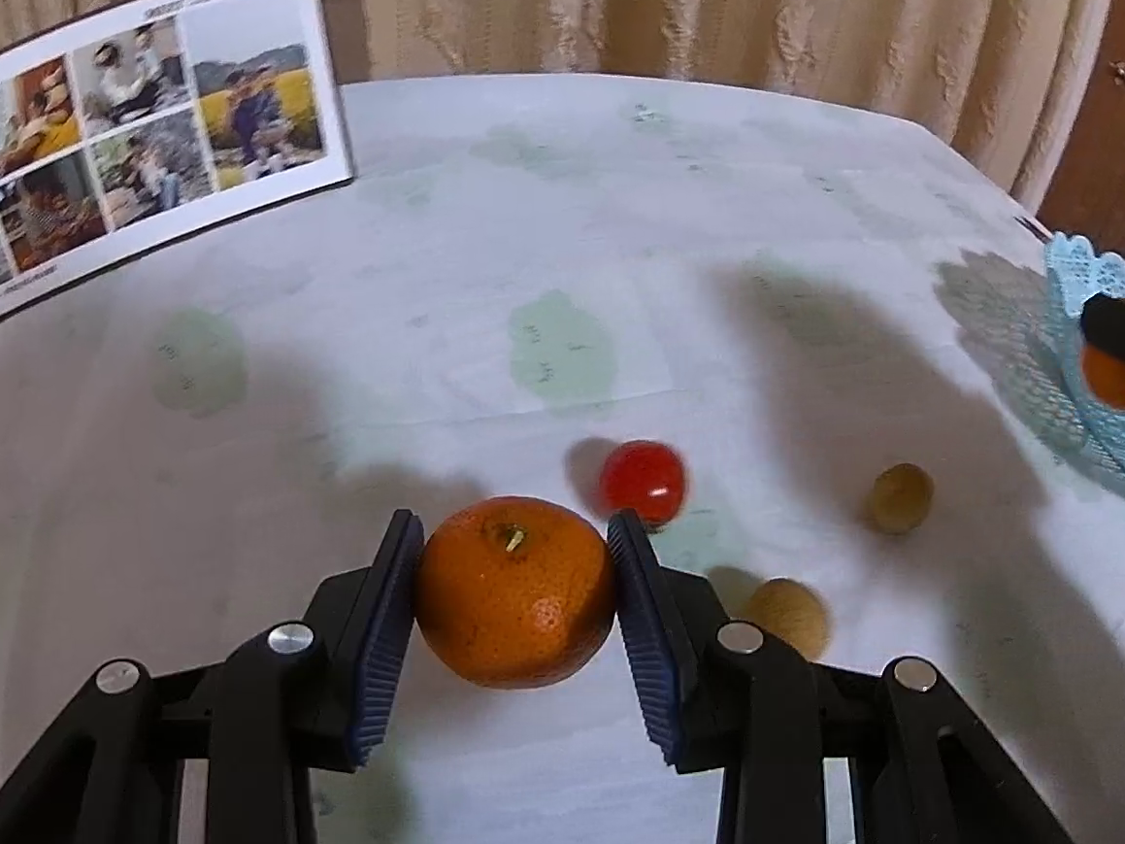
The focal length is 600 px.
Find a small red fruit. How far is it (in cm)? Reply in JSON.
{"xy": [643, 478], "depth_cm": 17.3}
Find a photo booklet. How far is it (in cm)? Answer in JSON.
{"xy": [168, 114], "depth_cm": 26.2}
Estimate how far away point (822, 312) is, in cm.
26.8
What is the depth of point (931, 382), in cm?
23.6
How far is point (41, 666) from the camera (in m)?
0.130
